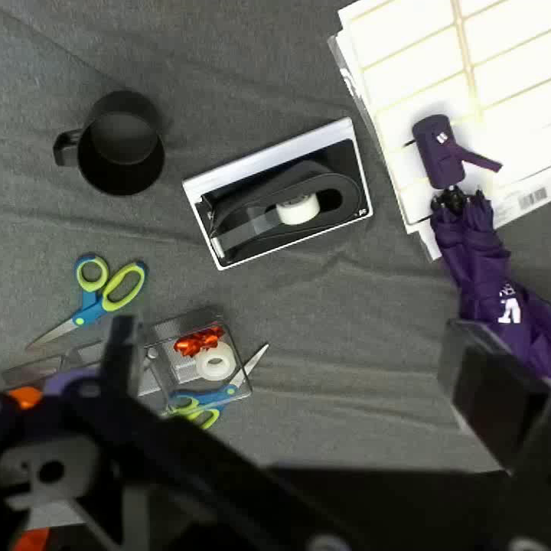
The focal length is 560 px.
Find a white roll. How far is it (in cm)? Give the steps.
Location: (214, 360)
Edges: (197, 373), (233, 354)
Apparent size = √((233 − 197)² + (373 − 354)²) = 41 px
True size ≈ 5.7 cm
Depth = focal length × true size ÷ apparent size = 560 × 5.7 ÷ 41 = 77.9 cm
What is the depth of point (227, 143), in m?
0.629
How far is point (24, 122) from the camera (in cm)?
60.2
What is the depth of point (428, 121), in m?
0.616
